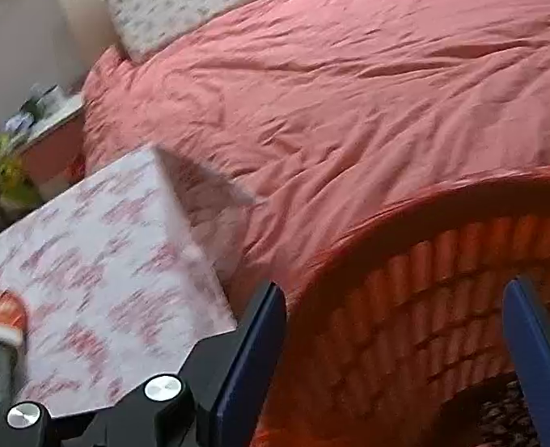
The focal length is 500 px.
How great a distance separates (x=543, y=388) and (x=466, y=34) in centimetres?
112.3

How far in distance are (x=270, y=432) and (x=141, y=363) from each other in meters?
0.102

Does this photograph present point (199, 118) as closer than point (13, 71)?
Yes

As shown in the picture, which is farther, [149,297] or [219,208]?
[219,208]

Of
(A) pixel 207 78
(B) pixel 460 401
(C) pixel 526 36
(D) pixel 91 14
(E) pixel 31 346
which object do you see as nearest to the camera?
(E) pixel 31 346

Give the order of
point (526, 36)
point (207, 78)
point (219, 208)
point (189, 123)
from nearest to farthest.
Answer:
point (219, 208)
point (526, 36)
point (189, 123)
point (207, 78)

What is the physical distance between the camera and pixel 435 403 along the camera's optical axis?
40.6cm

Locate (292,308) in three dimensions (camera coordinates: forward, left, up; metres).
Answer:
(0.295, -0.009, -0.050)

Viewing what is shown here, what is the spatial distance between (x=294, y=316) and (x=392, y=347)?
0.103 metres

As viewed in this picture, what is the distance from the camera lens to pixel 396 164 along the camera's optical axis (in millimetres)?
752

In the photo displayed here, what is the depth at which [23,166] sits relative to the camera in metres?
2.014

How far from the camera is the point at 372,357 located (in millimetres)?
346

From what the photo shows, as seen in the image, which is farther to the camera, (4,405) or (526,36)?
(526,36)

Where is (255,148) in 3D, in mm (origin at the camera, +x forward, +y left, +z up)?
(998, 40, 149)

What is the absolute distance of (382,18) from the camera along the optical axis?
1.324m

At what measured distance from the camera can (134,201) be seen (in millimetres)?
464

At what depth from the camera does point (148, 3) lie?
1.916 meters

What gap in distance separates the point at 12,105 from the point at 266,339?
2.496m

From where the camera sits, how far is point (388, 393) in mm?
364

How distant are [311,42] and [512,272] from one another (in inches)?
47.32

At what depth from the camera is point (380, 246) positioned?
0.324m

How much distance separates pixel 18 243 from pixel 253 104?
2.576 feet

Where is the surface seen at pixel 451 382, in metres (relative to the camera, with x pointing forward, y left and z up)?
(0.406, -0.148, -0.144)
